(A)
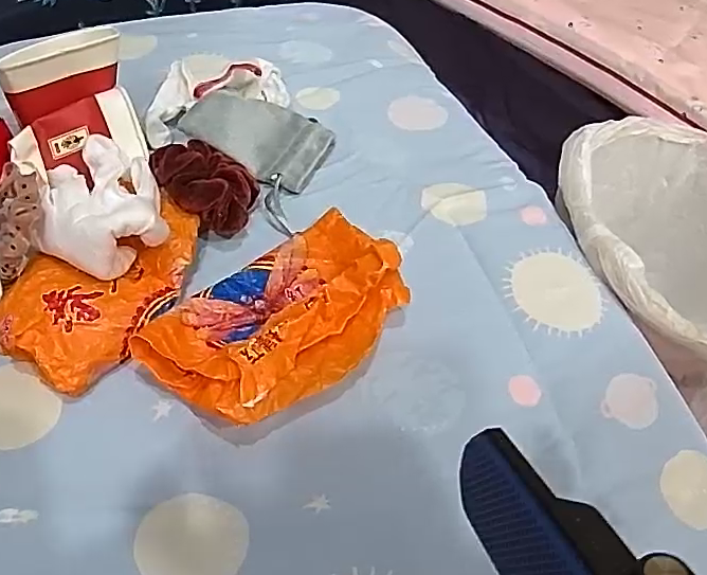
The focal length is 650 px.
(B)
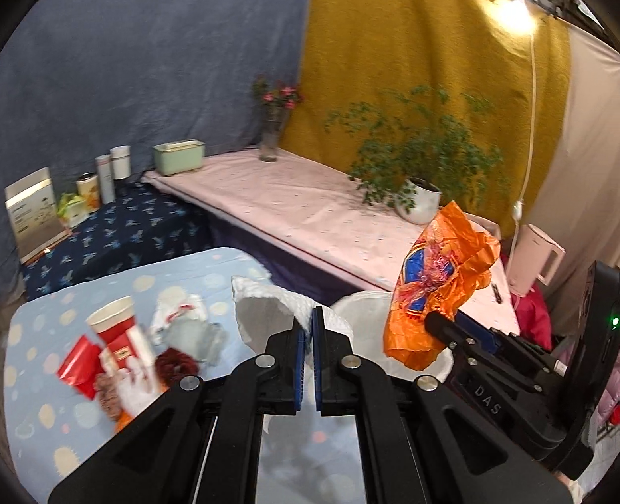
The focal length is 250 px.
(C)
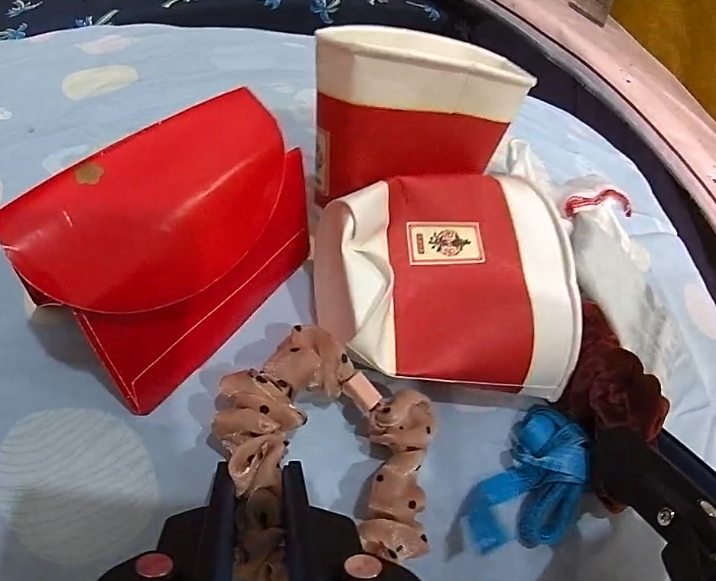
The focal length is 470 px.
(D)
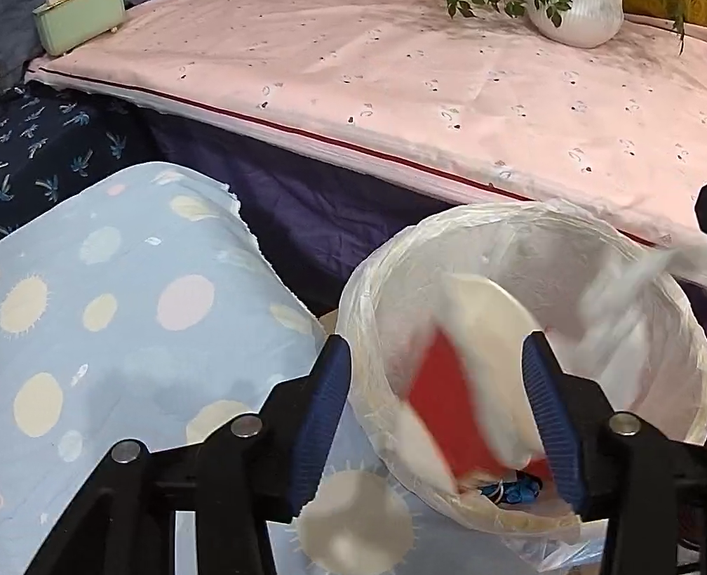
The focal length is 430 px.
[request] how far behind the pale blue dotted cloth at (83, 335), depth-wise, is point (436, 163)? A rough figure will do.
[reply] 58 millimetres
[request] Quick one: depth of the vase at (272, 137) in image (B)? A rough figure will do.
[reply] 1117 millimetres
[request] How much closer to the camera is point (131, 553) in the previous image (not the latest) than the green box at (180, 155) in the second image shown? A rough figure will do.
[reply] 698 millimetres
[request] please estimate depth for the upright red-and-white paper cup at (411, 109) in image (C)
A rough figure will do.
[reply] 144 millimetres
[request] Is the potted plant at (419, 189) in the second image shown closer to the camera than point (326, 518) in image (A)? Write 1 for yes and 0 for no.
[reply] 0
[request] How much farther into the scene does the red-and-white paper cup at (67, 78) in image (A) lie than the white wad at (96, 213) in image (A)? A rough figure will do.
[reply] 64 millimetres
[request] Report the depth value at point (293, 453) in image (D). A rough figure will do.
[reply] 81 millimetres
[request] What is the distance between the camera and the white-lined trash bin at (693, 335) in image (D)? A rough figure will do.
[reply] 234 millimetres
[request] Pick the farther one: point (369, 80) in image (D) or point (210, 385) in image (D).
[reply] point (369, 80) in image (D)
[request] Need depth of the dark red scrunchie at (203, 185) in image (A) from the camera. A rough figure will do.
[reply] 356 millimetres
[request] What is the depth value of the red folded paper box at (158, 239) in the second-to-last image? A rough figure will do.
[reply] 109 millimetres
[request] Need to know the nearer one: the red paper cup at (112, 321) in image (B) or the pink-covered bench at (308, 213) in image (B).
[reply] the red paper cup
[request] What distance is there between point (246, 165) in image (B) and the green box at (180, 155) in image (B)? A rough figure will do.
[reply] 328 millimetres
